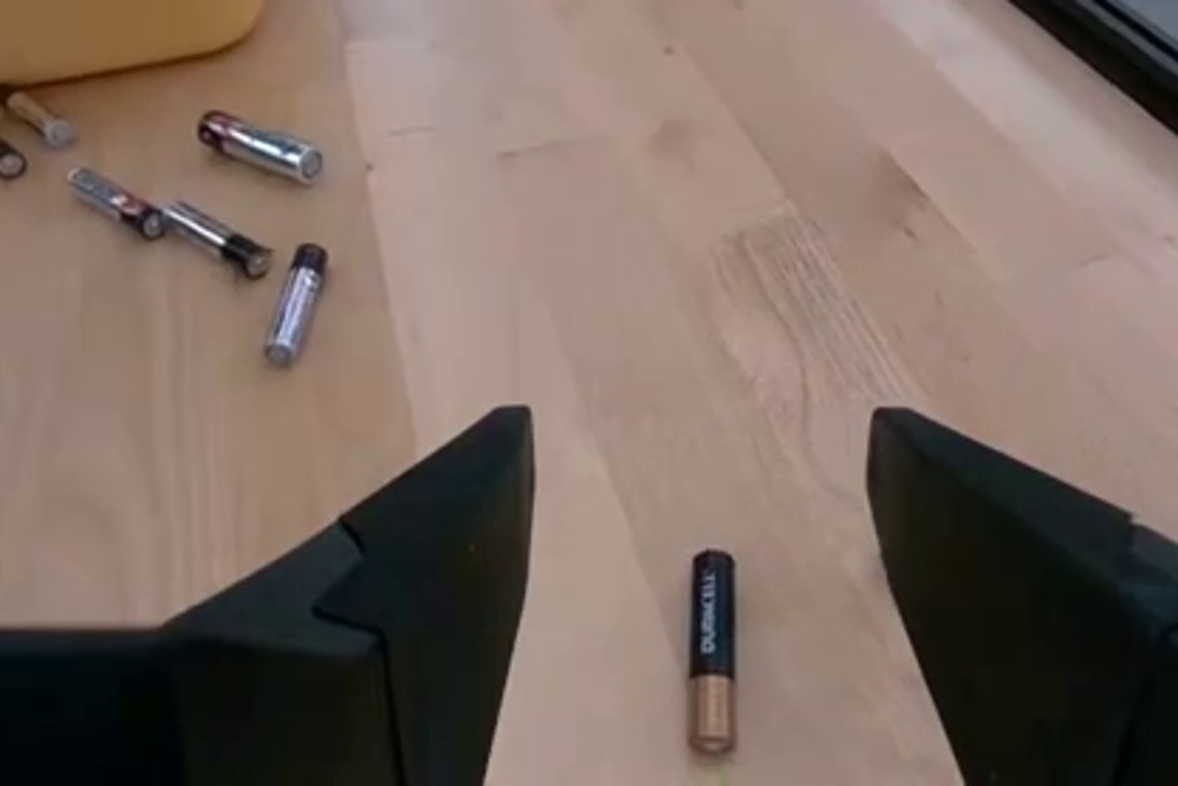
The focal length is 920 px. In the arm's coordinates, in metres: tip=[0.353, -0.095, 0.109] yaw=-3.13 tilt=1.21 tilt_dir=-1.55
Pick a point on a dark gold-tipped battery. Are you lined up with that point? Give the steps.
Dark gold-tipped battery: pixel (707, 646)
Going straight down, the gripper lands: below the image
Error right in the image ~ 0.006 m
Error up in the image ~ 0.031 m
Image right, in the arm's axes = (cos(yaw), sin(yaw)) = (cos(-3.13), sin(-3.13)) = (-1.000, -0.012)
Image up, in the arm's axes = (-sin(yaw), cos(yaw)) = (0.012, -1.000)
Move = error right * image right + error up * image up = 0.006 * (-1.000, -0.012) + 0.031 * (0.012, -1.000) = (-0.006, -0.031) m
Goal = tip + move = (0.353, -0.095) + (-0.006, -0.031) = (0.347, -0.126) m
Length of the move = sqrt((-0.006)**2 + (-0.031)**2) = 0.032 m
Lined up (within 0.02 m)? 0.032 >= 0.02, so no
